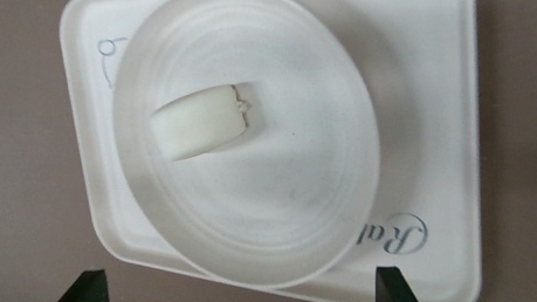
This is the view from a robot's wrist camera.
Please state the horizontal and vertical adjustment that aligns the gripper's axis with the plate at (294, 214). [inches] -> 1.1 in to the right and 1.0 in down.
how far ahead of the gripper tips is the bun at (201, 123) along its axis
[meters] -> Approximately 0.134 m.
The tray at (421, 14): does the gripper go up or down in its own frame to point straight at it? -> Up.
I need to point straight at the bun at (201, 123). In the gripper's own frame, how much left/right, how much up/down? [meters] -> 0.033 m to the left and 0.036 m up.
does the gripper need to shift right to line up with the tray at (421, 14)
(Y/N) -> Y.
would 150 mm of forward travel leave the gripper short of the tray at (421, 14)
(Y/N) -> N.
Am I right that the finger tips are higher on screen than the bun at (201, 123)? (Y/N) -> N.
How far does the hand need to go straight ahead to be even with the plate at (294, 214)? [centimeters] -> Approximately 13.5 cm.
